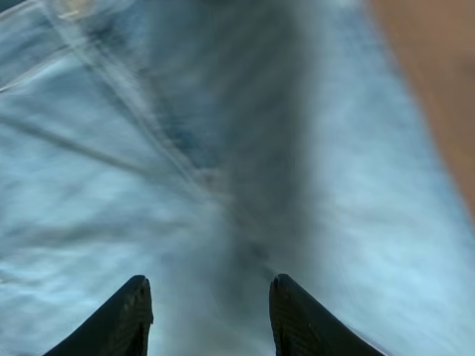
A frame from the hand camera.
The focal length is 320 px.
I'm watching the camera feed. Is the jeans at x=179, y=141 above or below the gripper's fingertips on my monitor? Above
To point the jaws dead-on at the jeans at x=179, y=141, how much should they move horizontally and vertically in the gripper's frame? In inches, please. Left: 1.0 inches and down: 0.8 inches
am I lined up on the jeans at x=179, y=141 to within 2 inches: Yes
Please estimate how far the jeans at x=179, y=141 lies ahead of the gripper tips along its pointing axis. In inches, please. Roughly 7.4 inches
